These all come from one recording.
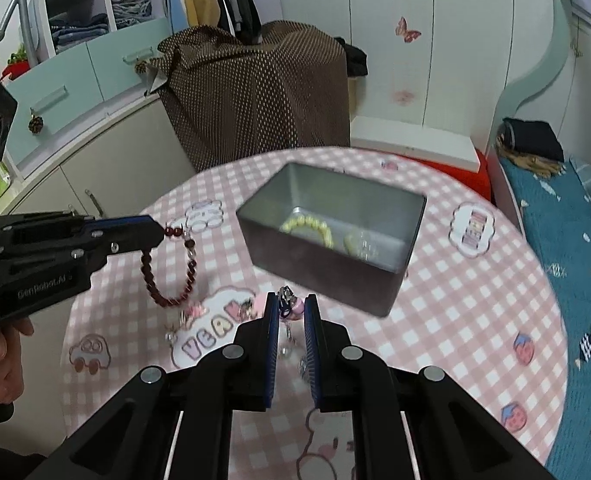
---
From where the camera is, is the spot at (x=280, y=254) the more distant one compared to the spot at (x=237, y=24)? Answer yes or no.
no
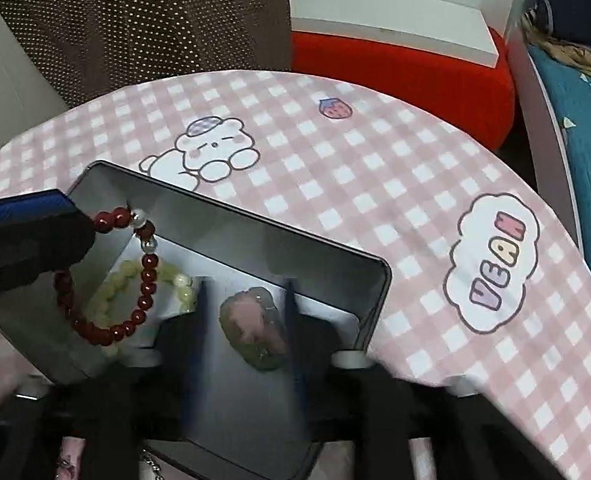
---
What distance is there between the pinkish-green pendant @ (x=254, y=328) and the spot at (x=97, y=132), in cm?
20.6 centimetres
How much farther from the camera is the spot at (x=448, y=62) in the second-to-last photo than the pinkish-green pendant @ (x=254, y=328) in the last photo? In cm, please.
70.0 centimetres
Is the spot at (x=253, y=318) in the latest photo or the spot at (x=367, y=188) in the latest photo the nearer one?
the spot at (x=253, y=318) in the latest photo
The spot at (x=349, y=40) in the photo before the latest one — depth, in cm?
100.4 centimetres
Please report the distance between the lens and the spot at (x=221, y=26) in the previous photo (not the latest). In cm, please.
83.6 centimetres
